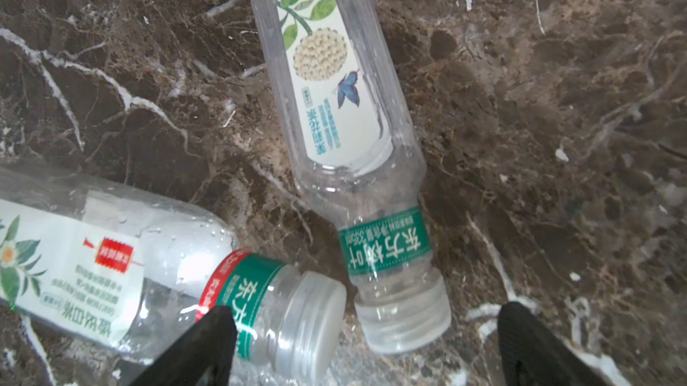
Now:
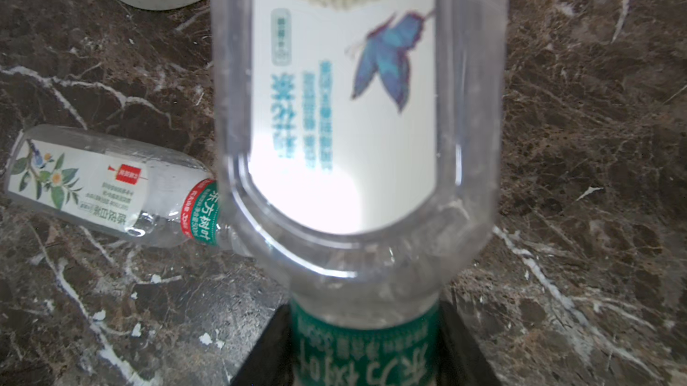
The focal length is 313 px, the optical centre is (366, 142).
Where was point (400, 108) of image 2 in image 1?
moved
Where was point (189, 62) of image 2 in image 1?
[220, 64]
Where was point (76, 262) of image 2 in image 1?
hidden
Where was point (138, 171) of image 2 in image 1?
[129, 250]
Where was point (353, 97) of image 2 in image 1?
moved
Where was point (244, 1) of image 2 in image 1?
moved
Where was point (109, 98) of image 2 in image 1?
[109, 94]
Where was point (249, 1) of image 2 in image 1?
moved
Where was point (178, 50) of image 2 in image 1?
[207, 44]
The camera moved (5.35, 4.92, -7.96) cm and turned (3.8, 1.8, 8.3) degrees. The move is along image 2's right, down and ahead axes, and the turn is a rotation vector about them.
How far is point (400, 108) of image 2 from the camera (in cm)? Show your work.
In image 1: it moved, so can't triangulate
Depth ≈ 6.0 cm
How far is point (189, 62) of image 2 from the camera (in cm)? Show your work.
In image 1: (220, 64)
Lens distortion: small
Without the rotation = (220, 64) rotated by (-3.8, -1.8, -8.3) degrees = (201, 107)
Disparity in y = 107 − 62 = 45 px
Pixels from centre = 107 − 142 = -35 px
Depth = (focal length × move down − pixels from centre × move ahead) / disparity = (313 × 4.92 − (-35) × (-7.96)) / 45 = (1539.96 − 278.6) / 45 = 1261.36 / 45 = 28.0 cm
